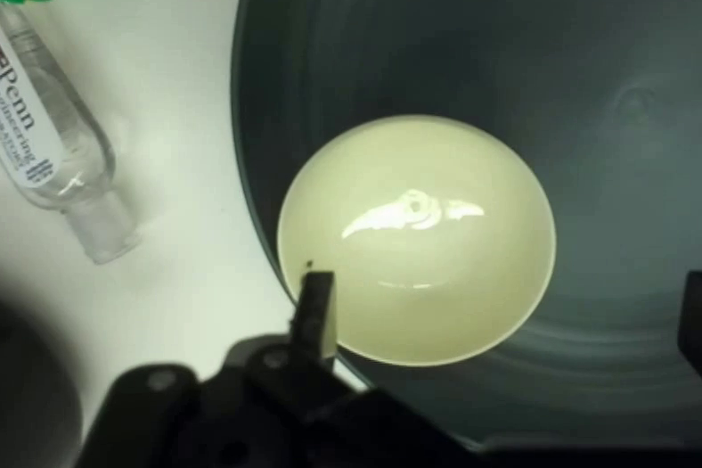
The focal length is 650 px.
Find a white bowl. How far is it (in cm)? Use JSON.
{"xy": [419, 234], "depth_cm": 19.4}
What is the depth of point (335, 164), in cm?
18.5
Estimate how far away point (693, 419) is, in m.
0.237
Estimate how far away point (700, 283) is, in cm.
15.1
